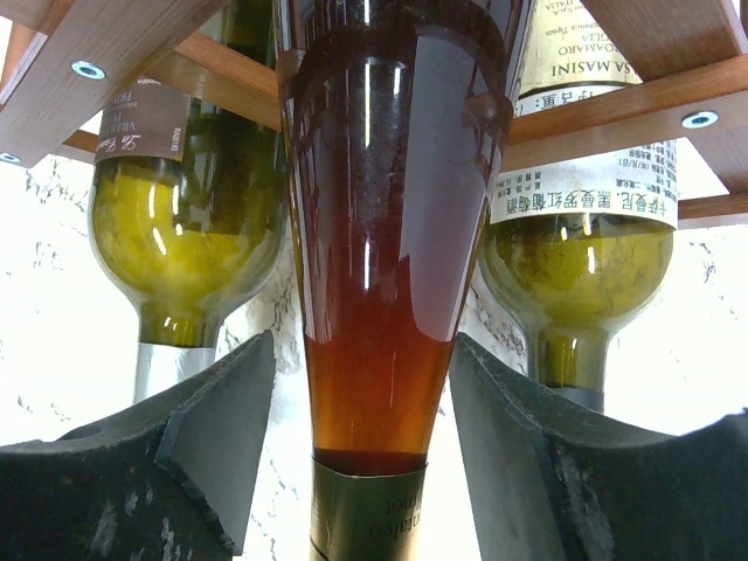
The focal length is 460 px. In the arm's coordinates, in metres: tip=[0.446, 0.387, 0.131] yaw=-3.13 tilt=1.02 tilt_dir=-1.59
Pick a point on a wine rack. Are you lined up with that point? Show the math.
Wine rack: pixel (686, 46)
Spot straight below the gripper: (359, 343)
Error right in the picture ≈ 0.074 m
Error up in the picture ≈ 0.063 m
Picture right, in the arm's axes = (cos(yaw), sin(yaw)) = (cos(-3.13), sin(-3.13)) = (-1.000, -0.012)
Picture up, in the arm's axes = (-sin(yaw), cos(yaw)) = (0.012, -1.000)
Move = error right * picture right + error up * picture up = 0.074 * (-1.000, -0.012) + 0.063 * (0.012, -1.000) = (-0.073, -0.064) m
Target = tip + move = (0.446, 0.387) + (-0.073, -0.064) = (0.373, 0.323) m
Length of the move = sqrt((-0.073)^2 + (-0.064)^2) = 0.097 m
Lined up (within 0.02 m)? 0.097 >= 0.02, so no
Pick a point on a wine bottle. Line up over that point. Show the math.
Wine bottle: pixel (399, 88)
Spot straight below the gripper: (359, 343)
Error right in the picture ≈ 0.010 m
Error up in the picture ≈ 0.053 m
Picture right, in the arm's axes = (cos(yaw), sin(yaw)) = (cos(-3.13), sin(-3.13)) = (-1.000, -0.012)
Picture up, in the arm's axes = (-sin(yaw), cos(yaw)) = (0.012, -1.000)
Move = error right * picture right + error up * picture up = 0.010 * (-1.000, -0.012) + 0.053 * (0.012, -1.000) = (-0.009, -0.053) m
Target = tip + move = (0.446, 0.387) + (-0.009, -0.053) = (0.437, 0.334) m
Length of the move = sqrt((-0.009)^2 + (-0.053)^2) = 0.054 m
Lined up before the move (within 0.02 m)? 0.054 >= 0.02, so no
